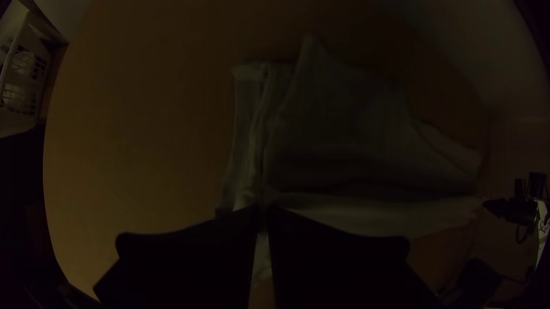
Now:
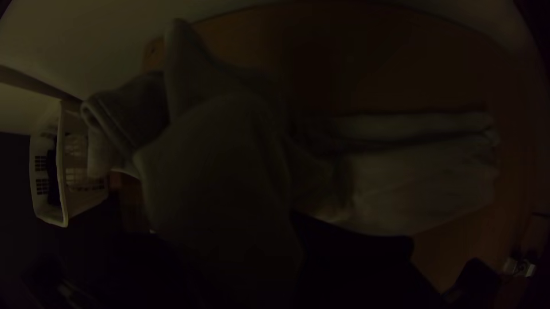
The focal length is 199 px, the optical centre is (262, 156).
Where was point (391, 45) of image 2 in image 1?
[359, 29]
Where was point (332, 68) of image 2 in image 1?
[280, 23]
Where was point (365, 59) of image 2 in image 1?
[322, 28]
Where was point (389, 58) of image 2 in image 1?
[352, 38]
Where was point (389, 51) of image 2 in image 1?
[355, 33]
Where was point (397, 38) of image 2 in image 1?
[369, 27]
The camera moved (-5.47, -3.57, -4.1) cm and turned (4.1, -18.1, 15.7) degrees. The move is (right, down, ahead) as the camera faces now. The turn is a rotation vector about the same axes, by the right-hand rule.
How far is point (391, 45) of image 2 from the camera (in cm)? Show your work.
In image 1: (359, 29)
Lens distortion: too large to triangulate
Estimated depth ≈ 23.1 cm
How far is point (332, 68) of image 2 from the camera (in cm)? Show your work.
In image 1: (280, 23)
Lens distortion: too large to triangulate
Estimated depth ≈ 24.6 cm
